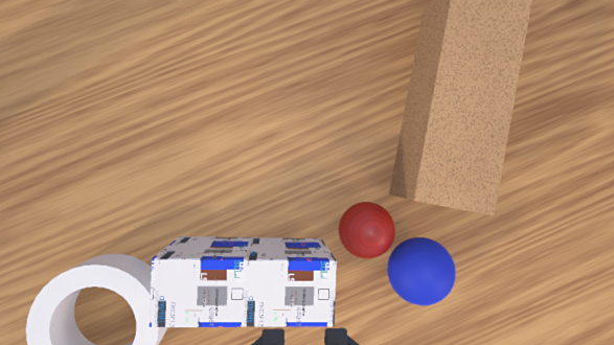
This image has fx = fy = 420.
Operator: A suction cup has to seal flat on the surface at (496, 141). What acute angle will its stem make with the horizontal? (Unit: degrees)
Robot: 90
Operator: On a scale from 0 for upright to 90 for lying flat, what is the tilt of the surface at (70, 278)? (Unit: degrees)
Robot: 90
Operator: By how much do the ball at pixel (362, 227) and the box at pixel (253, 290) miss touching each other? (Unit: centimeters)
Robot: 1.6
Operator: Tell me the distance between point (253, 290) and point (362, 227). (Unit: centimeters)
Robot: 11.9
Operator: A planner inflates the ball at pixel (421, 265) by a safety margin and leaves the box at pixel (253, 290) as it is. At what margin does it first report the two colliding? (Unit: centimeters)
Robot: 6.4
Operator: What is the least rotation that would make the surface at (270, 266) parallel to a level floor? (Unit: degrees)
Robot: 2
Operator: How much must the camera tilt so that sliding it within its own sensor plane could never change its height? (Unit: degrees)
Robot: 5
